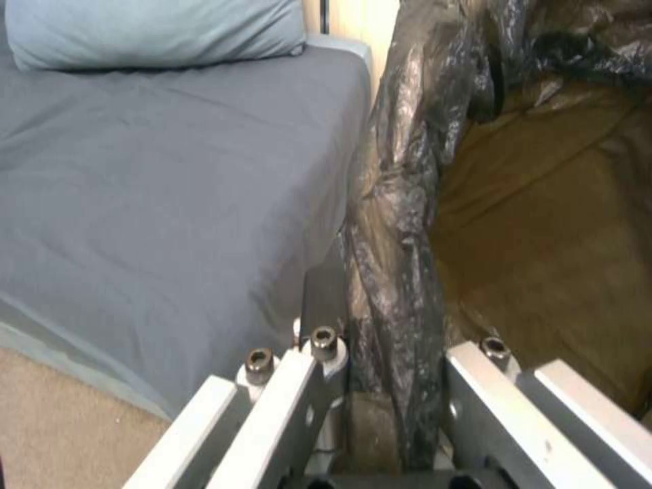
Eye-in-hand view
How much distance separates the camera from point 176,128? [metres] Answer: I'd estimate 0.574 metres.
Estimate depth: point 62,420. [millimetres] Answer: 591 millimetres or so.
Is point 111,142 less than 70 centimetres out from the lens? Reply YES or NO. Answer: YES
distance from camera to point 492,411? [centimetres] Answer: Roughly 7.5 centimetres.
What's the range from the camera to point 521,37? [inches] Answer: It's about 5.0 inches away.
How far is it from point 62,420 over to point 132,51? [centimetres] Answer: Straight line: 56.1 centimetres.
